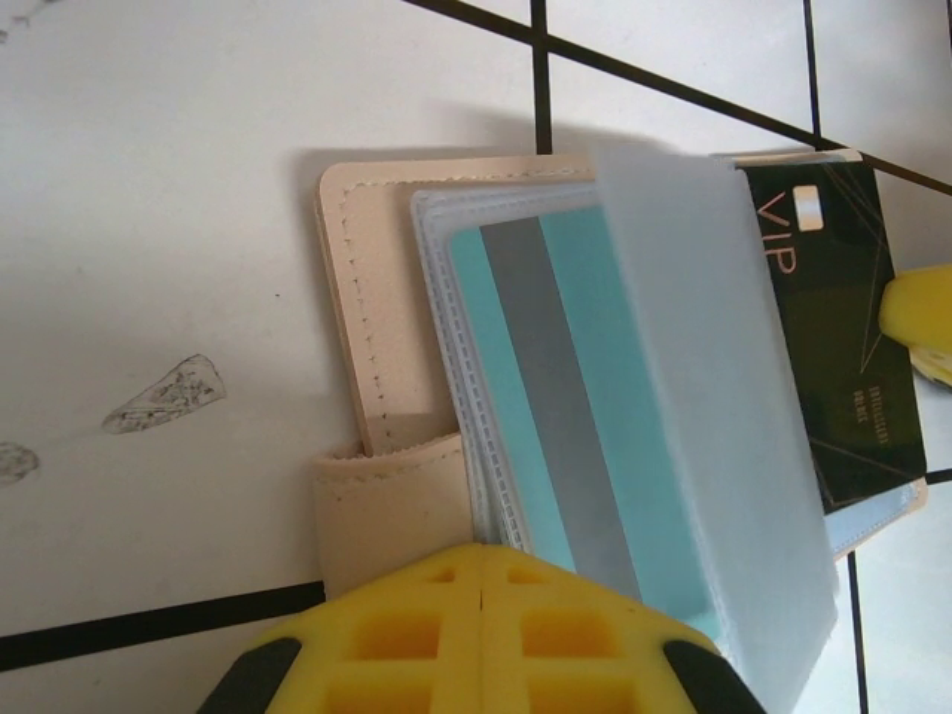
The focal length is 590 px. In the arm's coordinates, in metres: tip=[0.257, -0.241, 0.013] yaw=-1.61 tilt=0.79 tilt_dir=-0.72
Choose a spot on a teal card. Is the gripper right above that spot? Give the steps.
Teal card: pixel (551, 417)
Where the gripper would land: (464, 568)
Offset right in the image ≈ 0.008 m
Offset up in the image ≈ 0.024 m
Image right, in the arm's axes = (cos(yaw), sin(yaw)) = (cos(-1.61), sin(-1.61)) = (-0.039, -0.999)
Image up, in the arm's axes = (-sin(yaw), cos(yaw)) = (0.999, -0.039)
Move = offset right × image right + offset up × image up = 0.008 × (-0.039, -0.999) + 0.024 × (0.999, -0.039) = (0.024, -0.009) m
New position = tip + move = (0.257, -0.241) + (0.024, -0.009) = (0.281, -0.250) m
Length of the move = √(0.024² + (-0.009)²) = 0.026 m
Lined up (within 0.02 m)? 0.026 ≥ 0.02, so no
